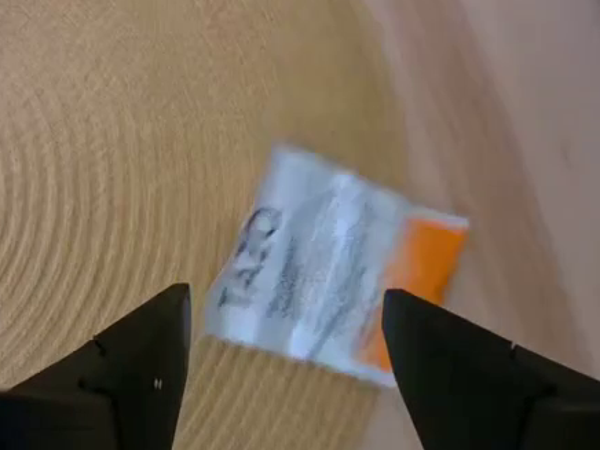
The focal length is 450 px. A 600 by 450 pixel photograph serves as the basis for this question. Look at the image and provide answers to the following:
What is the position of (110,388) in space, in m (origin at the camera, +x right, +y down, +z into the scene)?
(-0.026, 0.022, 0.058)

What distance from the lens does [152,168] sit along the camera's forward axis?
14.3cm

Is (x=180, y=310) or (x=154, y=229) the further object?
(x=154, y=229)

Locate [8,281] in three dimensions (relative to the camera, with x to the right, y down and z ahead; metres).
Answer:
(-0.091, 0.018, 0.130)

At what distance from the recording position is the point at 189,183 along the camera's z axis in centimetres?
14.5

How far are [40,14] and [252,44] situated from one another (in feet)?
0.233

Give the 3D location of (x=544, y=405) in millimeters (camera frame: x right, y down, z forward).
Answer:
(31, 23, 61)

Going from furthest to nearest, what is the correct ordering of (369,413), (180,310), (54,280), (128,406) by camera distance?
(369,413) → (54,280) → (180,310) → (128,406)

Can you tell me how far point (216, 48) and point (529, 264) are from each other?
0.454 ft

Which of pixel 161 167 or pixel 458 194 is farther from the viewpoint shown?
pixel 458 194

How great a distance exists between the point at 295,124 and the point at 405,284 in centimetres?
6.7

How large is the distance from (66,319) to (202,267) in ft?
0.150

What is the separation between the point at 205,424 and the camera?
14.0 centimetres

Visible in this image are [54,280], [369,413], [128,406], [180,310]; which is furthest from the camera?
[369,413]

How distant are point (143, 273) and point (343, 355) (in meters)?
0.072

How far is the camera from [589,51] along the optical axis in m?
0.190

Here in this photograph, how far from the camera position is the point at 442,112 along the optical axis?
0.172m

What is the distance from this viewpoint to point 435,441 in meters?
0.085

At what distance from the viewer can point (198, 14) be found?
5.94 inches

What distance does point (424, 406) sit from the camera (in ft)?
0.290

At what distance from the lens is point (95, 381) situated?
0.192ft

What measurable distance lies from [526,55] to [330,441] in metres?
0.162
